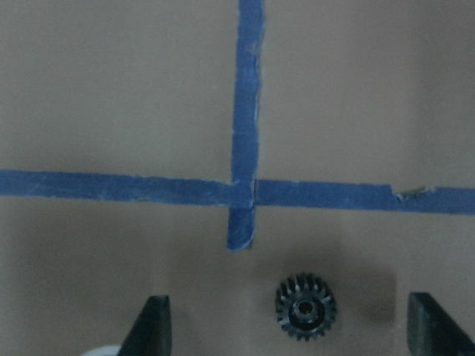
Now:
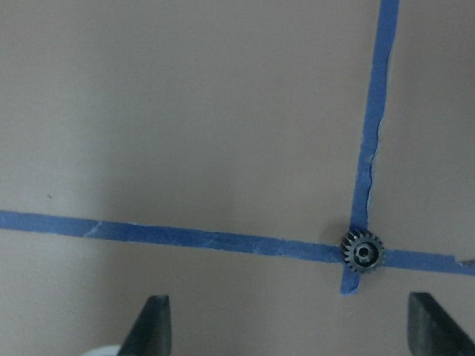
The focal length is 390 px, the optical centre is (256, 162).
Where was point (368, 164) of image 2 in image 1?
[251, 56]
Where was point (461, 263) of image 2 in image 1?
[400, 194]
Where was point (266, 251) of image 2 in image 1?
[117, 194]
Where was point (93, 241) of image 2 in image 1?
out of view
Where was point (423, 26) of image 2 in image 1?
out of view
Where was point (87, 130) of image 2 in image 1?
out of view
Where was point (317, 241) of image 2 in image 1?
[187, 175]
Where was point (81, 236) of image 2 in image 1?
out of view
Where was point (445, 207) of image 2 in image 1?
[372, 113]
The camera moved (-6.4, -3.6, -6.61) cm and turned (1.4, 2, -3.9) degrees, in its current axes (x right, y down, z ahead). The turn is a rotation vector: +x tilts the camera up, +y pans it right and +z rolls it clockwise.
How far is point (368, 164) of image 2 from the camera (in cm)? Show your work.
In image 1: (251, 56)
Lens distortion: small
Corrected for the turn = (251, 56) rotated by (-1.4, -2, 3.9) degrees = (244, 66)
Parallax in x = 244 - 368 = -124 px
Pixels from centre = 244 - 256 = -12 px
Depth = (focal length × move right - pixels from centre × move ahead) / parallax = (390 × (-6.4) - (-12) × (-6.61)) / (-124) = (-2496 - 79.32) / (-124) = -2575.32 / (-124) = 20.8 cm
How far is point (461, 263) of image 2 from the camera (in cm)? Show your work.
In image 1: (400, 194)
Lens distortion: small
Corrected for the turn = (400, 194) rotated by (-1.4, -2, 3.9) degrees = (382, 212)
Parallax in x = 382 - 461 = -79 px
Pixels from centre = 382 - 256 = 126 px
Depth = (focal length × move right - pixels from centre × move ahead) / parallax = (390 × (-6.4) - 126 × (-6.61)) / (-79) = (-2496 - (-832.86)) / (-79) = -1663.14 / (-79) = 21.1 cm
